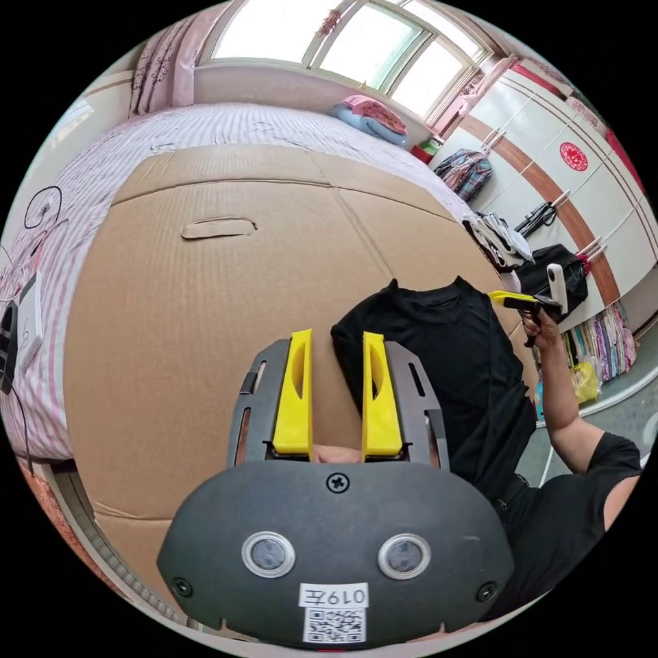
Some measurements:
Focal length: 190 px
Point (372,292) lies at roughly 11.4 inches from the camera.
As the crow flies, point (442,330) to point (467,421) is 6.5 inches.
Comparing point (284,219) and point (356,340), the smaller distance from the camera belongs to point (356,340).
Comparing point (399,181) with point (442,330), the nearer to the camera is point (442,330).
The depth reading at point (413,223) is 18.7 inches.
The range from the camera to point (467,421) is 10.1 inches.
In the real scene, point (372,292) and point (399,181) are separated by 27.9 inches, point to point.
